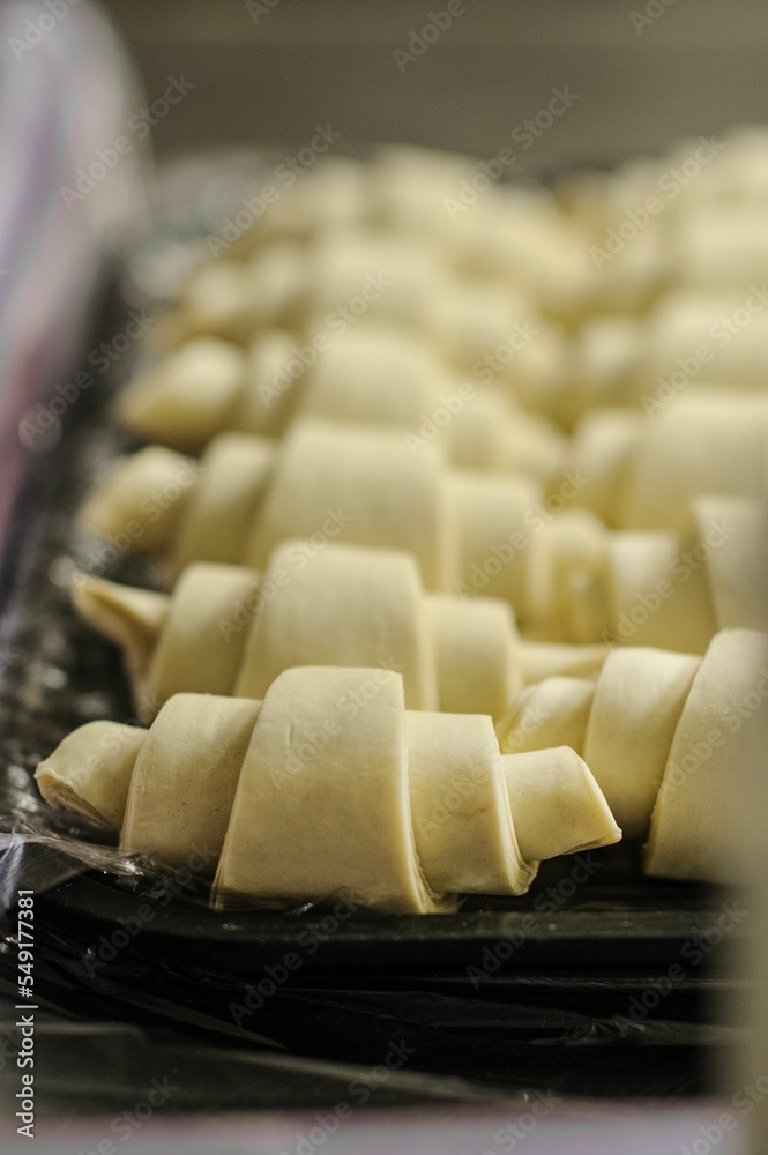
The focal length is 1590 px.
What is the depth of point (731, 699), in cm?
35.5
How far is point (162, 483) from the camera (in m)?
0.472
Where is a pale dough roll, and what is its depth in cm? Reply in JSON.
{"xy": [326, 796], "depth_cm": 34.8}
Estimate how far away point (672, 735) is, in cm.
36.0
